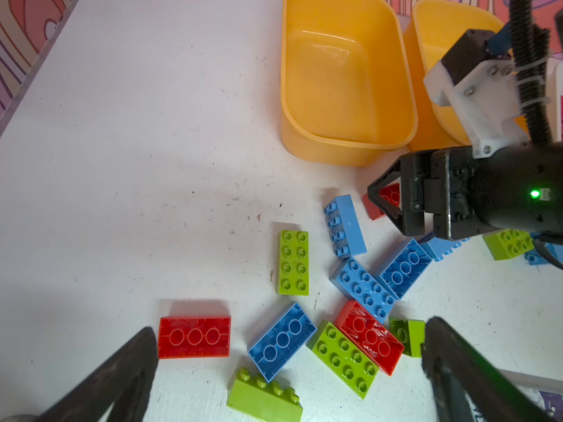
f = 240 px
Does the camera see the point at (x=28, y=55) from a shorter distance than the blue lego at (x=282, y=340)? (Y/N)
N
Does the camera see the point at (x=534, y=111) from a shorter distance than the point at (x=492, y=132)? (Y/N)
Y
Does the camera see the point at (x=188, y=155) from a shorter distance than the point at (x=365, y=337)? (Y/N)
N
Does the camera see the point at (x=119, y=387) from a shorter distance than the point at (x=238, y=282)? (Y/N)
Y
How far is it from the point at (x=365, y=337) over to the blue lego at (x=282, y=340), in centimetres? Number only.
8.5
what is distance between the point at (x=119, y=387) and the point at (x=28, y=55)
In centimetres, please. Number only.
48.3
